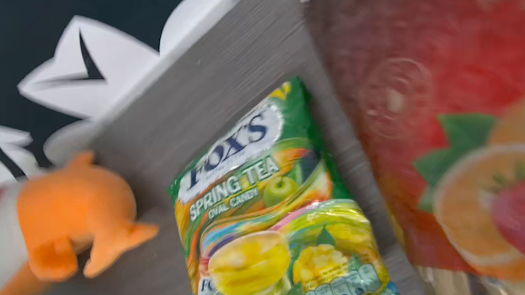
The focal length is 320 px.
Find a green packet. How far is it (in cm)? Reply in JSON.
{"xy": [277, 238], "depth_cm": 19.5}
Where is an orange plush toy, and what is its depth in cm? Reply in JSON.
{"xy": [11, 238], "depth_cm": 25.3}
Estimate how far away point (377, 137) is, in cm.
15.6
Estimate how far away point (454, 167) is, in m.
0.13
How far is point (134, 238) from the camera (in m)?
0.25
